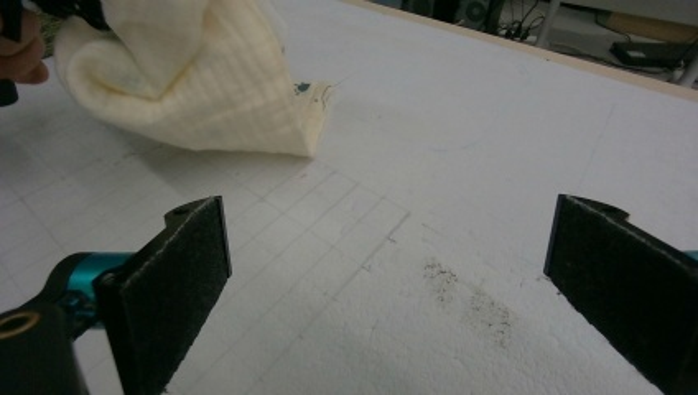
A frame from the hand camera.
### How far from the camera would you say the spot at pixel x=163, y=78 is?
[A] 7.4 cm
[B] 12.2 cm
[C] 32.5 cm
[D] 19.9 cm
D

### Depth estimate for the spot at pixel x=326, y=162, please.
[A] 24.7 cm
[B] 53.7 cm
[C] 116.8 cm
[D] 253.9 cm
A

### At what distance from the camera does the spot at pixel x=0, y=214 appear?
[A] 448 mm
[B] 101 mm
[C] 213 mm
C

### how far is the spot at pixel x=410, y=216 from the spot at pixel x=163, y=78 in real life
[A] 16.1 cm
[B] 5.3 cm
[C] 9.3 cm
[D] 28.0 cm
A

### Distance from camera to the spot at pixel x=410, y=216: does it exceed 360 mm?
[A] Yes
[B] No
B

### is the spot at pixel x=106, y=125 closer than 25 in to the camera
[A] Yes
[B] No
A

